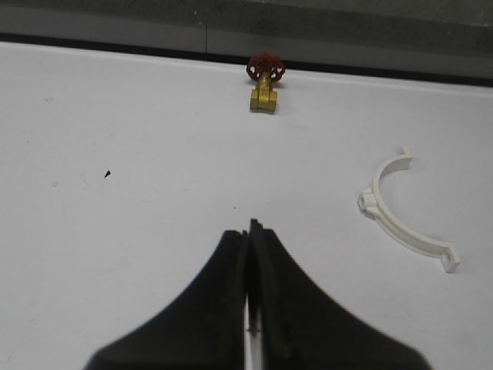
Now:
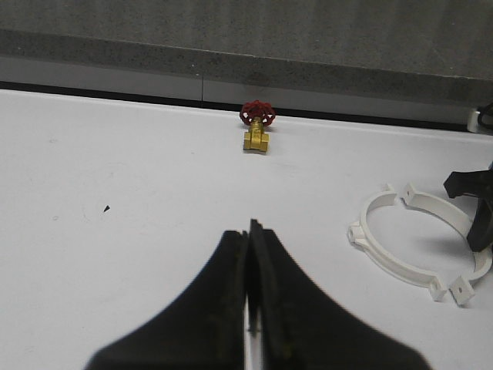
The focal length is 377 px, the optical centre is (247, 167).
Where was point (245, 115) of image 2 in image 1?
[252, 69]
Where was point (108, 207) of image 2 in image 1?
[109, 172]
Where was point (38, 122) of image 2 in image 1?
[33, 78]
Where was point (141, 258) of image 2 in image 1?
[144, 227]
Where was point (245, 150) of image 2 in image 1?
[252, 110]
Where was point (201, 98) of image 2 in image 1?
[205, 50]
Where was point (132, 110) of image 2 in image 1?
[132, 64]
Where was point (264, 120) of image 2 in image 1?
[273, 75]
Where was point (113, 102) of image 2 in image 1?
[111, 54]
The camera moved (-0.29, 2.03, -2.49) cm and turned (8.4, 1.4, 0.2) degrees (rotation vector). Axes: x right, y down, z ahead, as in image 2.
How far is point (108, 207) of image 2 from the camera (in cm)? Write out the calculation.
Match in image 1: (109, 172)
Lens distortion: small
Without the rotation = (109, 172) rotated by (-8.4, -1.4, -0.2) degrees = (97, 229)
Shift in y = 229 - 207 = 22 px
Pixels from centre = 229 - 167 = 62 px
Depth = (focal length * move down - pixels from centre * move ahead) / shift = (377 * 2.03 - 62 * (-2.49)) / 22 = (765.31 - (-154.38)) / 22 = 919.69 / 22 = 41.8 cm
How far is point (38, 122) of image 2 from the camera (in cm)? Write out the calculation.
Match in image 1: (33, 78)
Lens distortion: small
Without the rotation = (33, 78) rotated by (-8.4, -1.4, -0.2) degrees = (26, 135)
Shift in y = 135 - 122 = 13 px
Pixels from centre = 135 - 167 = -32 px
Depth = (focal length * move down - pixels from centre * move ahead) / shift = (377 * 2.03 - (-32) * (-2.49)) / 13 = (765.31 - 79.68) / 13 = 685.63 / 13 = 52.7 cm
